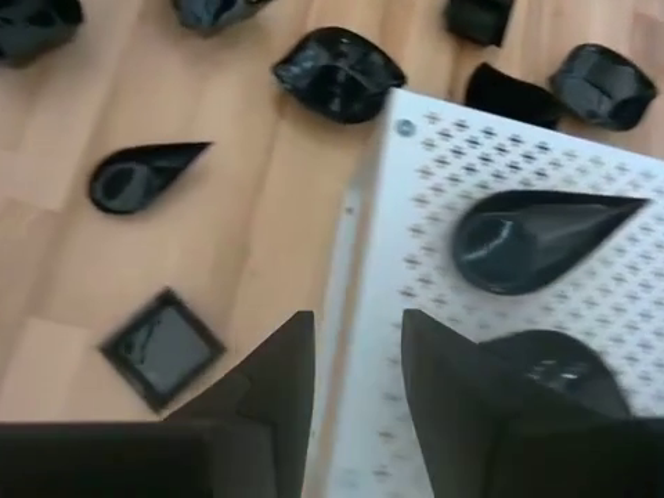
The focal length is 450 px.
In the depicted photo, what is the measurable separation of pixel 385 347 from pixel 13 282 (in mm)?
269

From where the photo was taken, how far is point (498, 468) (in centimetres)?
6.2

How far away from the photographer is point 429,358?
0.086 meters

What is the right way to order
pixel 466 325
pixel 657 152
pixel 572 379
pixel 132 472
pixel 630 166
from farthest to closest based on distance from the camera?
1. pixel 657 152
2. pixel 630 166
3. pixel 466 325
4. pixel 572 379
5. pixel 132 472

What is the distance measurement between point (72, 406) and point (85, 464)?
1.041 feet

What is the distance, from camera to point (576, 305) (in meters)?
0.229

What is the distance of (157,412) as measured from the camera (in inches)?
11.65

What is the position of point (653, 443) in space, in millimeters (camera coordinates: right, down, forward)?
(27, 16, 38)

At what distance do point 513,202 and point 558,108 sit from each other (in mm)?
222

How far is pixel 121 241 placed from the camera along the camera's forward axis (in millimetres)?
327

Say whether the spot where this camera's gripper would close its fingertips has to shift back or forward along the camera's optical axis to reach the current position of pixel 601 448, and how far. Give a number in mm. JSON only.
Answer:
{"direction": "back", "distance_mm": 65}

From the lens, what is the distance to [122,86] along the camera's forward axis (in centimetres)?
35.5

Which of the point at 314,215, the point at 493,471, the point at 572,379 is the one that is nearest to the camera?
the point at 493,471

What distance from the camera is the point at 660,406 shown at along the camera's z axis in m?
0.224

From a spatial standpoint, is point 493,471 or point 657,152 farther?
point 657,152

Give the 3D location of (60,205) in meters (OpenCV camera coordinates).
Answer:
(-0.201, -0.032, 0.325)

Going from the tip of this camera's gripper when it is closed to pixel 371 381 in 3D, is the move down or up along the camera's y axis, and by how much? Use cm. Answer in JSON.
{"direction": "down", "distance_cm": 4.0}

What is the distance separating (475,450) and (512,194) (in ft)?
0.574

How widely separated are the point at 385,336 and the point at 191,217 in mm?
198

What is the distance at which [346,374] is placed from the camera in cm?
20.1

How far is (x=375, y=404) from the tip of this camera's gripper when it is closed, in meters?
0.103

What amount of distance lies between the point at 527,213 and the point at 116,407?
0.283m

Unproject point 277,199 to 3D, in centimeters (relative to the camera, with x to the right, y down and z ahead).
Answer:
(-4.4, -3.9, 35.6)

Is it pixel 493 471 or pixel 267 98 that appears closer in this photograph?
pixel 493 471

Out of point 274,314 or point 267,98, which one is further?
point 267,98

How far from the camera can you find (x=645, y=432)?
3.9cm

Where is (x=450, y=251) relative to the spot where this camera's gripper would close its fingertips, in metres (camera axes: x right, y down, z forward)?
(0.049, -0.018, 0.108)
